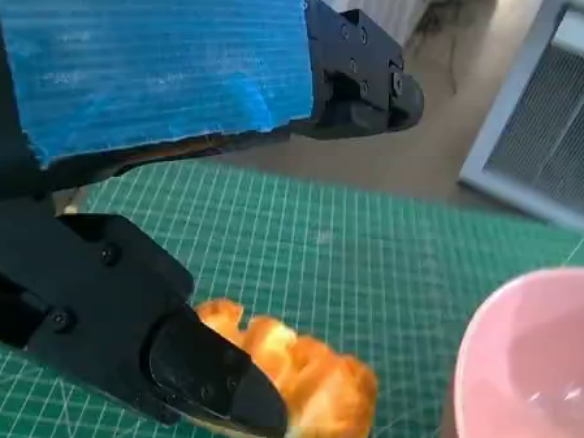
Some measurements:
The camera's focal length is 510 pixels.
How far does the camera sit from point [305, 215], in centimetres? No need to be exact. Around 41 centimetres
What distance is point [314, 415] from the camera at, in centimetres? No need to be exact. Around 25 centimetres
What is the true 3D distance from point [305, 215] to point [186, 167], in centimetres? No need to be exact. Around 11 centimetres
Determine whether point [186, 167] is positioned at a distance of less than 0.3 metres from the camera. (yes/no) No
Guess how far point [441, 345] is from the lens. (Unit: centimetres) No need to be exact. Around 34 centimetres
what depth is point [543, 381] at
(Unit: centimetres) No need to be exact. Around 30 centimetres
